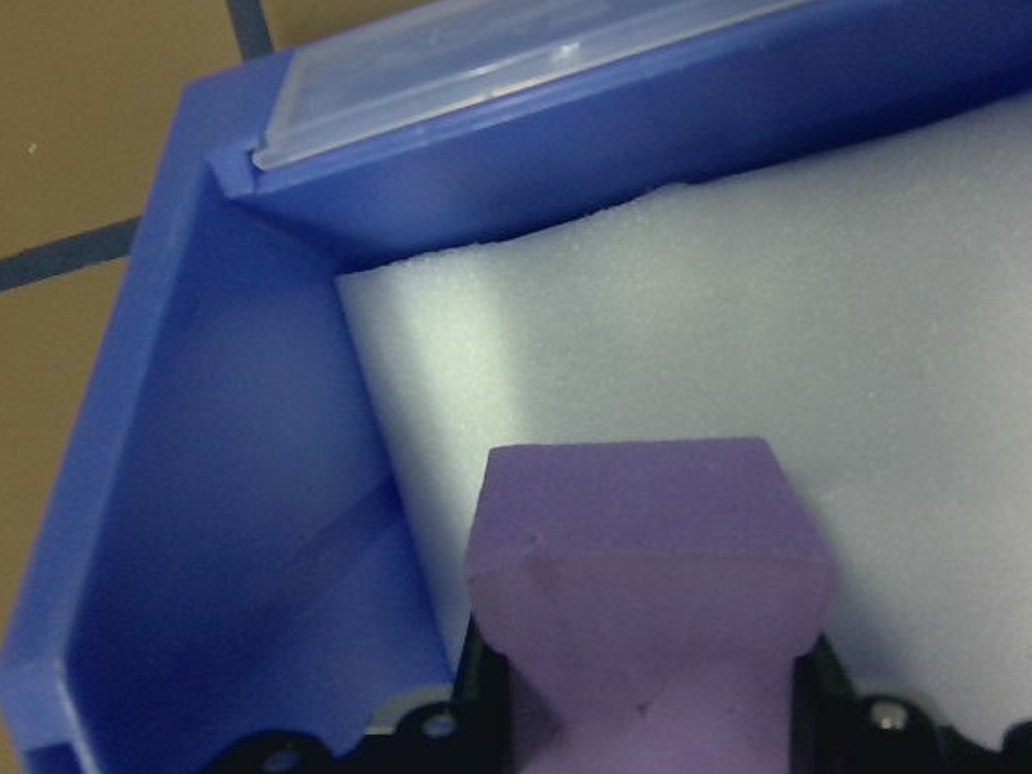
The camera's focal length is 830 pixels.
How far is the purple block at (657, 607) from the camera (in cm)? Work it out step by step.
Real span ~ 5.4 cm
Opposite edges: (474, 607), (827, 607)
Apparent span = 827 - 474 = 353 px
Depth = focal length * real span / apparent span = 830 * 5.4 / 353 = 12.7 cm
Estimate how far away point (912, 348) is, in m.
0.191
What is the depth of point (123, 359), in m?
0.142
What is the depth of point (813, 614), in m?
0.128
